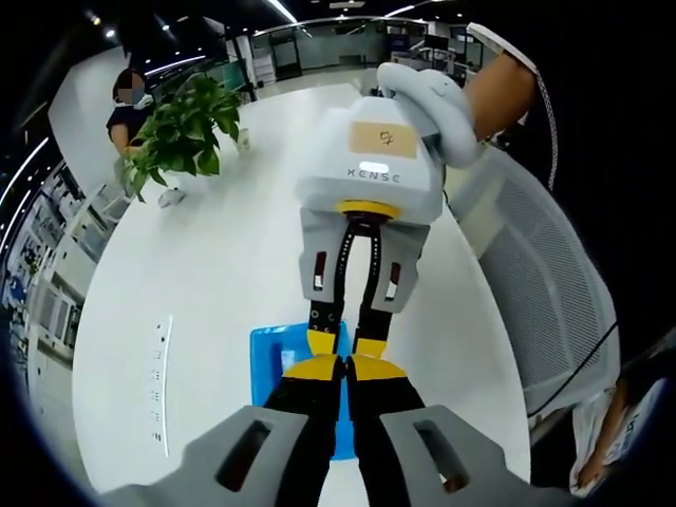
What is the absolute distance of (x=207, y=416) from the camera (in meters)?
0.222

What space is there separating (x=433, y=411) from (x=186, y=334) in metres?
0.405

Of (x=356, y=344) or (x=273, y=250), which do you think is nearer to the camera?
(x=356, y=344)

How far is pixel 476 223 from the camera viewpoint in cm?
38.0

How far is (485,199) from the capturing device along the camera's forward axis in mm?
350

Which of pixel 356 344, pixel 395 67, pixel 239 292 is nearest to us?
pixel 395 67

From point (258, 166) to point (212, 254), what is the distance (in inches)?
12.73

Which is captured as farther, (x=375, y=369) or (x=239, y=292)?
(x=239, y=292)

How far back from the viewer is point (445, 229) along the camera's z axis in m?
0.385

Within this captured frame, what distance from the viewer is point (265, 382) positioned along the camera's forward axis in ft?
0.790

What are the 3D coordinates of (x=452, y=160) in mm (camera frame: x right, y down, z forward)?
(47, -40, 80)

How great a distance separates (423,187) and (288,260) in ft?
1.090

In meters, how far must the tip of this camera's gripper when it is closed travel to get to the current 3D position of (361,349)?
0.035

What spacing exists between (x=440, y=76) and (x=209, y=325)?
41.3 centimetres

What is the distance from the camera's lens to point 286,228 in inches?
16.79

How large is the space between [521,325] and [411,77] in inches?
15.25

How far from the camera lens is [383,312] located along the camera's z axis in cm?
14.6

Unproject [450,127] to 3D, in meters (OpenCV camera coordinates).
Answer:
(0.042, -0.050, 0.069)

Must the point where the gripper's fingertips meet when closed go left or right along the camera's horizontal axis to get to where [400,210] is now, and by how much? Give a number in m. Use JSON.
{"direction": "right", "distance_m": 0.019}

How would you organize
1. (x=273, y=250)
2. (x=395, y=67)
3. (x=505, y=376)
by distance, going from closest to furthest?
1. (x=395, y=67)
2. (x=505, y=376)
3. (x=273, y=250)

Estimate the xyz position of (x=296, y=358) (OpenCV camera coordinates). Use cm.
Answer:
(-6.2, 14.2, 27.6)

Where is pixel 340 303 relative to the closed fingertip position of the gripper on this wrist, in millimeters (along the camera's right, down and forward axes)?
(-4, -24, 39)

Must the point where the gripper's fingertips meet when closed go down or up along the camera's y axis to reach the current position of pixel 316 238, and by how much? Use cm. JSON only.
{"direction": "up", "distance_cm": 6.9}

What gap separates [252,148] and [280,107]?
0.553 m

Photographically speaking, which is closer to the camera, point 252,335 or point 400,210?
point 400,210

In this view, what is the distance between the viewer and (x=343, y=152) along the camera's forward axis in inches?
2.89

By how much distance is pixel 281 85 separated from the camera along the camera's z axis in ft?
14.197
